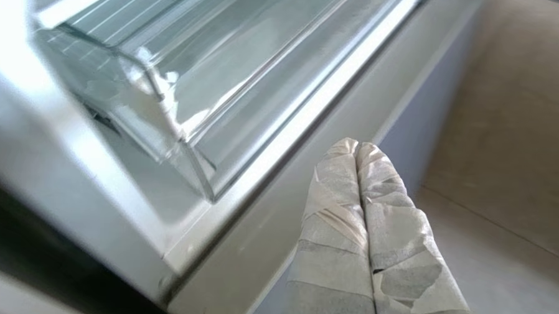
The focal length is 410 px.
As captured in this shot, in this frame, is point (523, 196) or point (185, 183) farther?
point (523, 196)

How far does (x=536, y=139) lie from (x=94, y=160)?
56.51 inches

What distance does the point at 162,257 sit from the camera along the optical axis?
343 millimetres

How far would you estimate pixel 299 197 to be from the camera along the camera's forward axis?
40.1 cm

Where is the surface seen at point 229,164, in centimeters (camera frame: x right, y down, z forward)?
(-4.4, 0.7, 37.7)

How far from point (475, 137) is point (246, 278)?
4.002 feet

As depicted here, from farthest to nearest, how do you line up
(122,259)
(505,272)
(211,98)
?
(505,272) → (211,98) → (122,259)

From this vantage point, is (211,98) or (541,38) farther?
(541,38)

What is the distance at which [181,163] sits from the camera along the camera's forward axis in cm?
35.2

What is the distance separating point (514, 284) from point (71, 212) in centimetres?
114.6

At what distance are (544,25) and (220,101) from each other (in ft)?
4.754

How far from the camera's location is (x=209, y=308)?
34.7 cm

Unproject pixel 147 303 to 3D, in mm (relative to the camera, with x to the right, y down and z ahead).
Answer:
(-109, 122, 349)

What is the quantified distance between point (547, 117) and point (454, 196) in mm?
495

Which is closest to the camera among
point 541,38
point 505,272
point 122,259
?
point 122,259

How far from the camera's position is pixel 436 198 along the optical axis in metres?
1.229

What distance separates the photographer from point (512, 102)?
1.411m

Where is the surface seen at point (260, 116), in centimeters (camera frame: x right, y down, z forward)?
(-1.7, -3.9, 40.4)

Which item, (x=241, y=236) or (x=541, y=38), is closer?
(x=241, y=236)

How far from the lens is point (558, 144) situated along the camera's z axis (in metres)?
1.292

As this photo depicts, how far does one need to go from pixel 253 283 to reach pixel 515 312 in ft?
3.183

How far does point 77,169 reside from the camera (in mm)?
257

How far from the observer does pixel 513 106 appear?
1401mm
